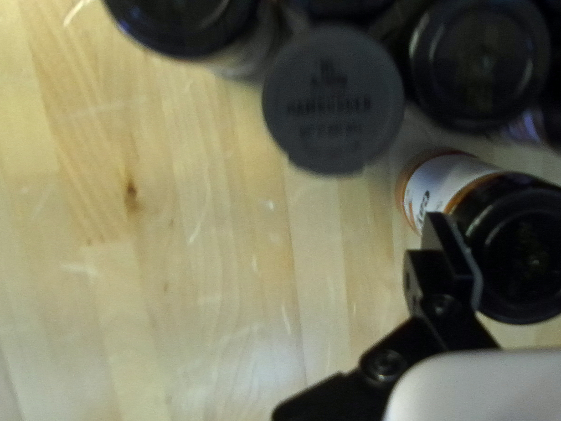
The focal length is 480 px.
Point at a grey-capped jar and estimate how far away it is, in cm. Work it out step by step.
Location: (332, 98)
Endpoints: (287, 44), (379, 155)
Size in the image = sqrt((379 - 287)**2 + (155 - 44)**2) = 144 px
Real size ~ 4.0 cm
Distance from the camera = focal length * real size / size in the image = 480 * 4.0 / 144 = 13.3 cm
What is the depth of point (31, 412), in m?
0.29
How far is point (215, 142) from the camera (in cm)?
24.9
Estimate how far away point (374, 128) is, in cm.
13.8
